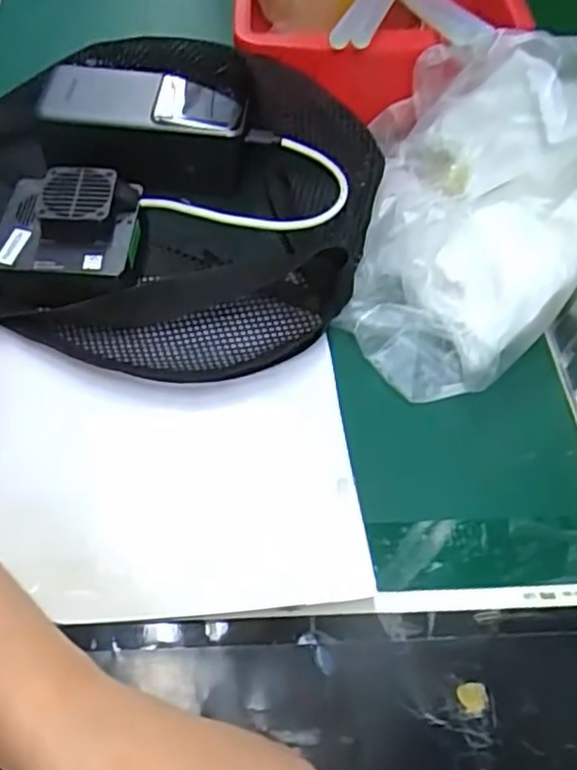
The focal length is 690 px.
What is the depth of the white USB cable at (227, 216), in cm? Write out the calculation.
Edges: (142, 198), (329, 220)
True size ≈ 10.7 cm
Size in the image = √((329 - 142)² + (220 - 198)²) = 188 px
Depth = focal length × true size / size in the image = 690 × 10.7 / 188 = 39.3 cm
